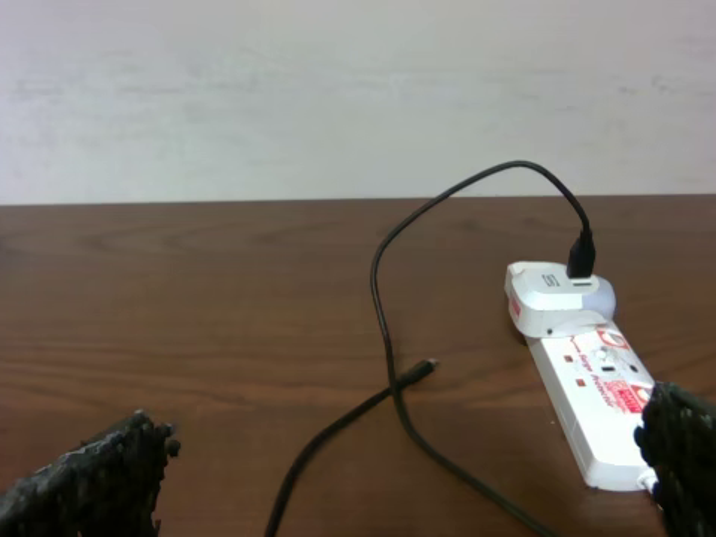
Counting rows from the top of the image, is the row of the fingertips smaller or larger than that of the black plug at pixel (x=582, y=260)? larger
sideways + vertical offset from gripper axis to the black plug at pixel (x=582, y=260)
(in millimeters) right 138 millimeters, down 65 millimeters
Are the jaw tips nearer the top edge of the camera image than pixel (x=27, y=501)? yes
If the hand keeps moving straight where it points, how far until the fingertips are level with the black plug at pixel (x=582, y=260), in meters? 0.239 meters
